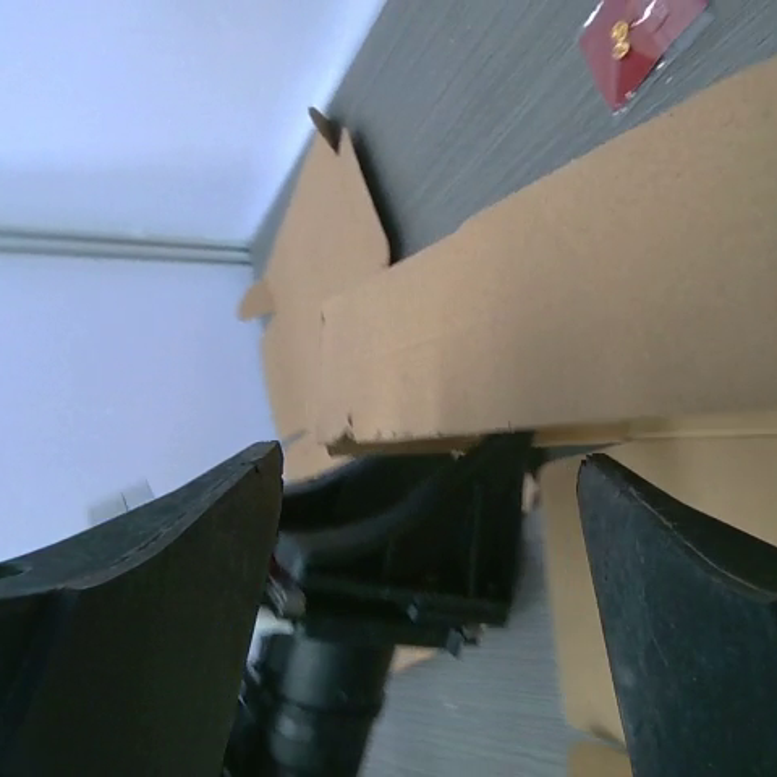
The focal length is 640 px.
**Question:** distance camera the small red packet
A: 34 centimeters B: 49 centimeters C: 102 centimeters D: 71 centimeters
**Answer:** A

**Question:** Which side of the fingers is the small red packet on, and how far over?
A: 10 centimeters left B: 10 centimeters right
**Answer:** B

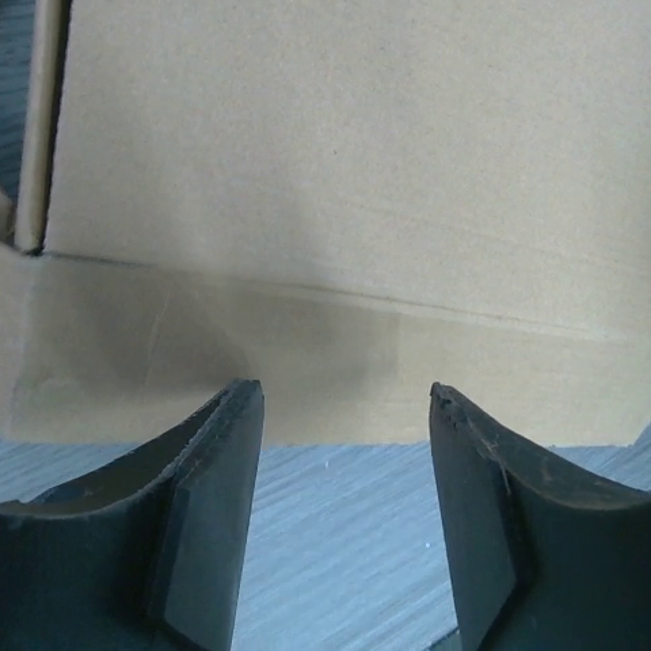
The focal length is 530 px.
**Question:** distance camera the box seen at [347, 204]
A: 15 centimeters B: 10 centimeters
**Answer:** A

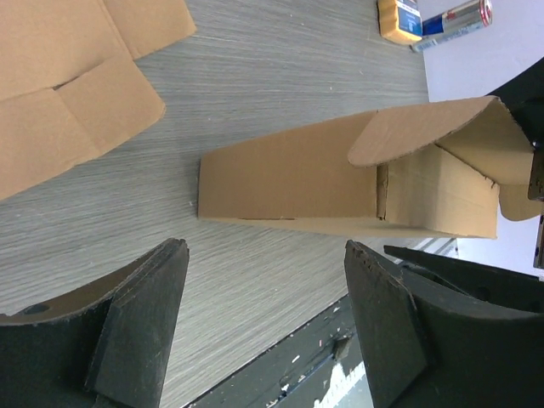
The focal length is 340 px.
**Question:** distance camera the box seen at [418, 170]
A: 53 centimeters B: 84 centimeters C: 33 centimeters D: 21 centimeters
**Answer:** D

